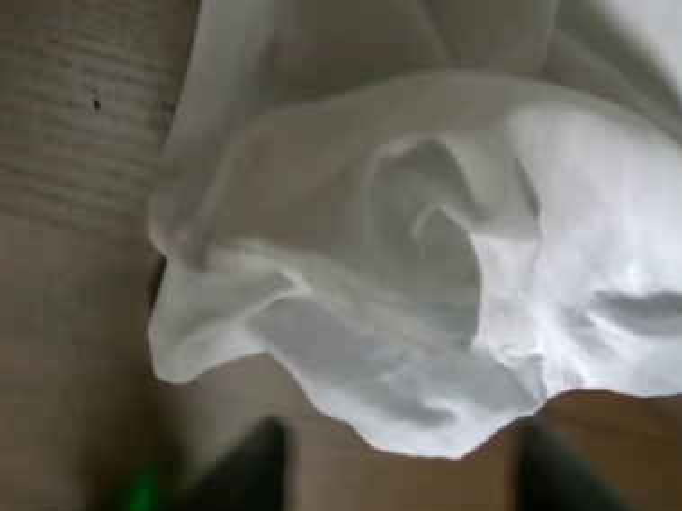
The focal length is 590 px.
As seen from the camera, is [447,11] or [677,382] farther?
[677,382]

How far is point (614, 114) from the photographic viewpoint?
174mm

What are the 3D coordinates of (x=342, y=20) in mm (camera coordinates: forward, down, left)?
(171, -69, -1)

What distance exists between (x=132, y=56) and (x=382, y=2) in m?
0.073

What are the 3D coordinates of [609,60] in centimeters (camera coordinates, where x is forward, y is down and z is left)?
(18.9, -6.6, -9.1)

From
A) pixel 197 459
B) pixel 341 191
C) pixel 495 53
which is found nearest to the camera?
pixel 341 191

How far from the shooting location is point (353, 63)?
179mm

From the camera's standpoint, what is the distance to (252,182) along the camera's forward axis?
0.564ft

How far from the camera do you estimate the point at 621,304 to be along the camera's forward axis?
22.3cm

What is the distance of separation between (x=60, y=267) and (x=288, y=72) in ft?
0.340

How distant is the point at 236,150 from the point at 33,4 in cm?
6.4

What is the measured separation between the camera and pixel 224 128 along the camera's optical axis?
0.186m

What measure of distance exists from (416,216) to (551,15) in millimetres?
81

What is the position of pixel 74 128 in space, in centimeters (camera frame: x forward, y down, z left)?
(18.0, -3.8, 7.9)

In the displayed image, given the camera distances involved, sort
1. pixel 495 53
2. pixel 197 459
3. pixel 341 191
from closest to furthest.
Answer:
pixel 341 191 → pixel 495 53 → pixel 197 459

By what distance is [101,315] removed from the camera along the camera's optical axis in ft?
0.733

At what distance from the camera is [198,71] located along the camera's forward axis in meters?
0.175

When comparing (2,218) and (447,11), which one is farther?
(2,218)

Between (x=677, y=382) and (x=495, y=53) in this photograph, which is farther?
(x=677, y=382)

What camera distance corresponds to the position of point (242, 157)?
17.9 centimetres

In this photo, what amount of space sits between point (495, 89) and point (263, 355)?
0.144m

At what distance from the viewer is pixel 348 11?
6.66 inches

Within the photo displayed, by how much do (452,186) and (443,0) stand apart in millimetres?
58
